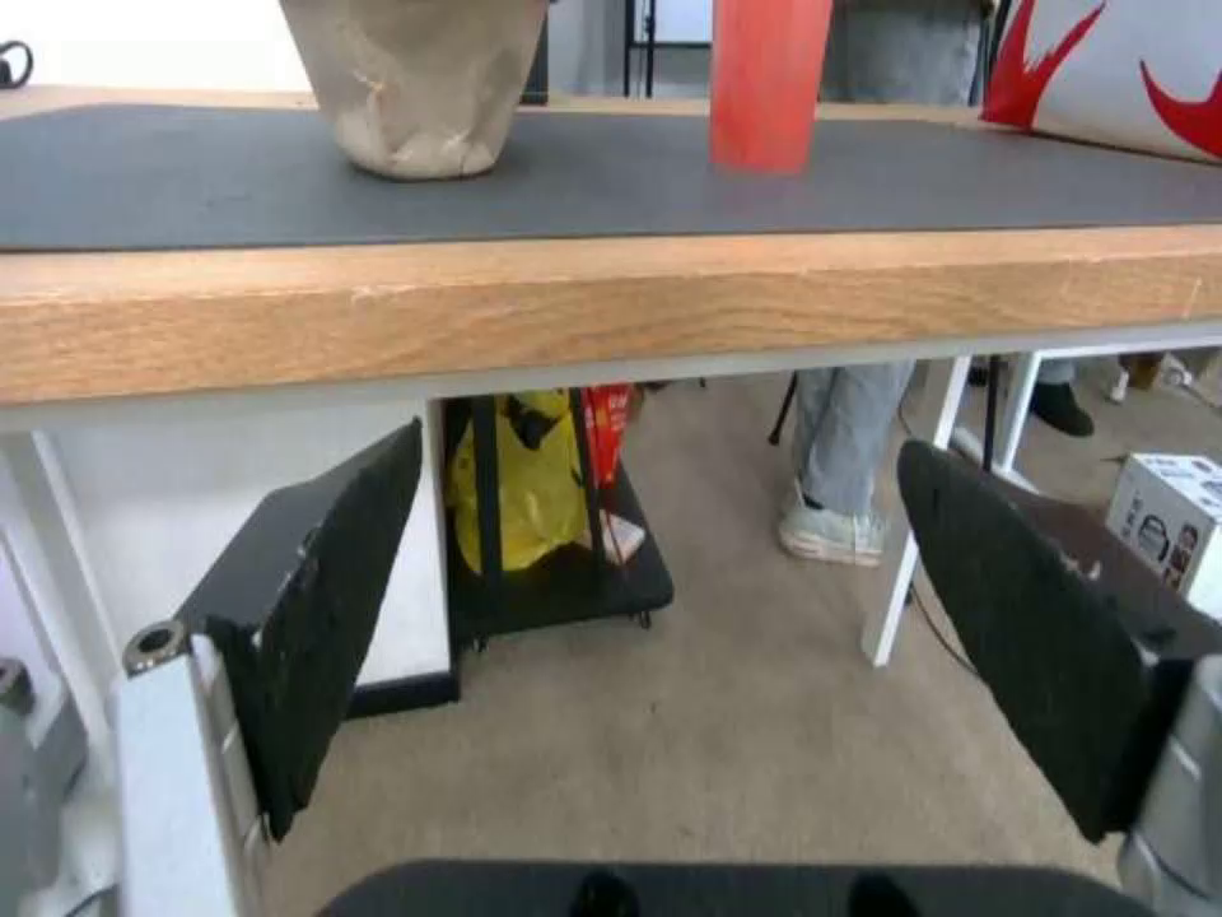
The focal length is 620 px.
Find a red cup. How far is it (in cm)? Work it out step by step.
Pixel: (770, 42)
Edges: (712, 80), (818, 87)
Span in the image = √((818 − 712)² + (87 − 80)²) = 106 px
Actual span ≈ 5.7 cm
Depth = focal length × actual span ÷ span in the image = 620 × 5.7 ÷ 106 = 33.3 cm
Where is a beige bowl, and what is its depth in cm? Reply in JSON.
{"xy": [418, 80], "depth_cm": 25.0}
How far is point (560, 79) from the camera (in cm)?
265.9
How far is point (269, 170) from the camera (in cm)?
29.6
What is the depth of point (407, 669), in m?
1.04
